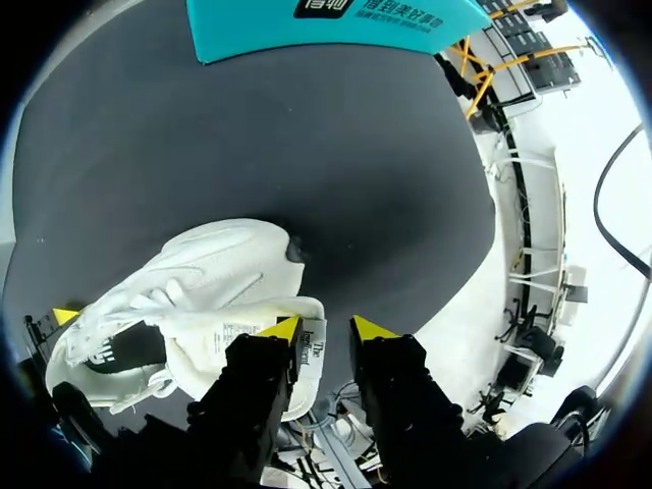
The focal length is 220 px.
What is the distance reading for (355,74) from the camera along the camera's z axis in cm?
20.7

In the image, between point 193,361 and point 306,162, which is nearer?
point 193,361

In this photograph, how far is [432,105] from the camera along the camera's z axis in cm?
25.7

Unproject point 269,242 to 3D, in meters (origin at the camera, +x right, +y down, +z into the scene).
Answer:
(-0.038, 0.002, 0.140)

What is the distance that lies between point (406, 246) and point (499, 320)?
2889mm

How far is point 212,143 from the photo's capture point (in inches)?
6.39

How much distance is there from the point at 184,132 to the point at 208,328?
16.9 cm

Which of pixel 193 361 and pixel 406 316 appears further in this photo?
pixel 406 316

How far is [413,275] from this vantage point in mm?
256

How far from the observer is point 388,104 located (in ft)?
0.743

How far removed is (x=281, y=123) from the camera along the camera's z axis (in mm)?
184

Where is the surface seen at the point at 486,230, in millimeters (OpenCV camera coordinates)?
(302, -16, 327)

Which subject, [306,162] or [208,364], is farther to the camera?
[306,162]

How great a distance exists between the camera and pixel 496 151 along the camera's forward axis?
1665 mm

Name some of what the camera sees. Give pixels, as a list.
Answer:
- tongue (306, 352)

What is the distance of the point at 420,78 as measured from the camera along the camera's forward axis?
0.809ft

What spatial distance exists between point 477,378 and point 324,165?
340.7 centimetres

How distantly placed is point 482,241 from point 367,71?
34.0 cm
